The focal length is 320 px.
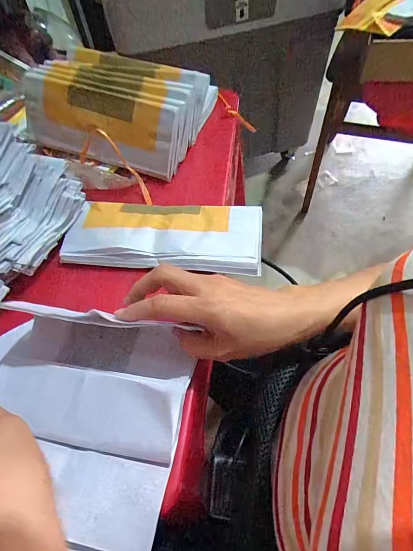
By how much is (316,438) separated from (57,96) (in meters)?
0.524

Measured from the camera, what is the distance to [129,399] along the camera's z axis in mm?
275

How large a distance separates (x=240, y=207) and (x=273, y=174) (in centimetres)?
85.5

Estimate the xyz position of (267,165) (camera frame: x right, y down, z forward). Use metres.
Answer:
(0.219, -0.391, 1.154)

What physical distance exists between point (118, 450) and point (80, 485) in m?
0.038

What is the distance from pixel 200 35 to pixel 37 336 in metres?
0.772

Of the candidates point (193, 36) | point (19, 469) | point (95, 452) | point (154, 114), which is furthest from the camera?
point (193, 36)

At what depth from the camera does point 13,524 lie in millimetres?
166

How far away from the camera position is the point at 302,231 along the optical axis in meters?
1.016

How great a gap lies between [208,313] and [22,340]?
7.86 inches

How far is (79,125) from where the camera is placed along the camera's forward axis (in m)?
0.470

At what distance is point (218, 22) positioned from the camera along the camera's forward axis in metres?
0.755

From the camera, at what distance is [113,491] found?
0.256m

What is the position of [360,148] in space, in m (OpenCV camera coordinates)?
(0.563, -0.467, 1.191)

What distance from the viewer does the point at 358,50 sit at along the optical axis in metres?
0.659

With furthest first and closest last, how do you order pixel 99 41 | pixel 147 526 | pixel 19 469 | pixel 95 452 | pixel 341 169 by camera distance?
pixel 99 41 → pixel 341 169 → pixel 95 452 → pixel 147 526 → pixel 19 469

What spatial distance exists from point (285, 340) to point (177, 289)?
10.0 cm

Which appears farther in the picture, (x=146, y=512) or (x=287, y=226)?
(x=287, y=226)

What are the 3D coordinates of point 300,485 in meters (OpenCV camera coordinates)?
(0.068, 0.150, 0.232)

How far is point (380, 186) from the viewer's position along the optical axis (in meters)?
1.120

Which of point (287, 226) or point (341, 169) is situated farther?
point (341, 169)

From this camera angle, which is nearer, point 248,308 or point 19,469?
point 19,469

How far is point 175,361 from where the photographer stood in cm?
31.3
